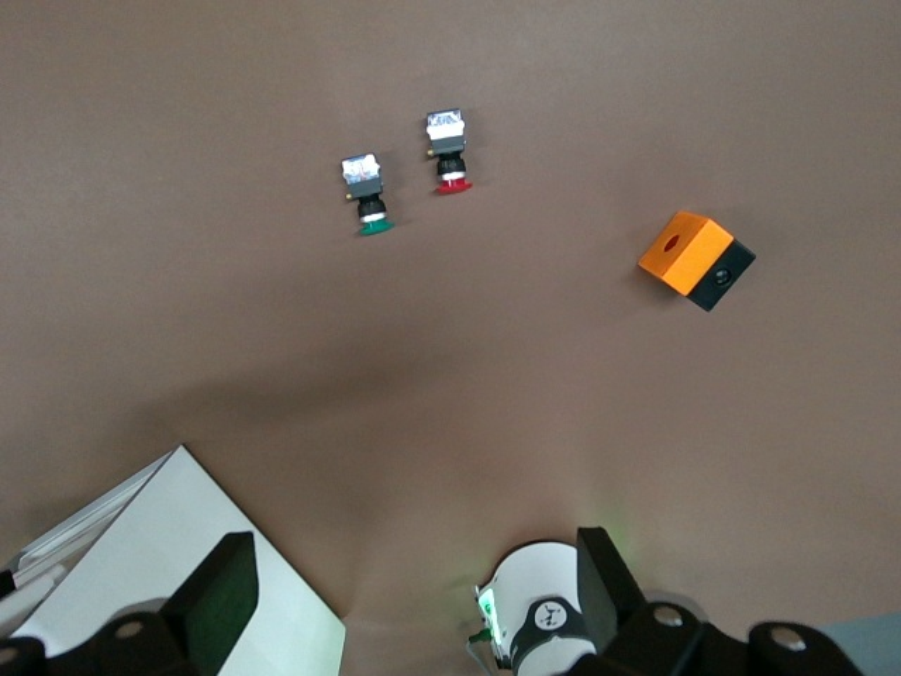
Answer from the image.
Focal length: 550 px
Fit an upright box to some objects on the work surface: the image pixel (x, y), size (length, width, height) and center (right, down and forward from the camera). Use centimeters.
orange and black block: [694, 255]; [7.2, 7.2, 7.8]; [25.1, -8.5, 56.8] cm

